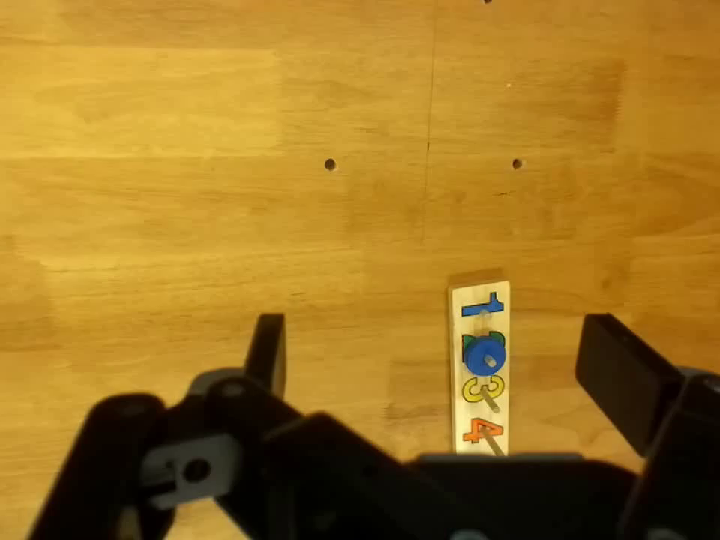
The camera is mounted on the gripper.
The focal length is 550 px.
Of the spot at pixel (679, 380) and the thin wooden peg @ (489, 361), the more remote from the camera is the thin wooden peg @ (489, 361).
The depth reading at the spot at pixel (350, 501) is 7.8 cm.
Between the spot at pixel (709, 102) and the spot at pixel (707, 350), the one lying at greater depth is the spot at pixel (707, 350).
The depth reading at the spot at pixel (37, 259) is 42.3 cm.
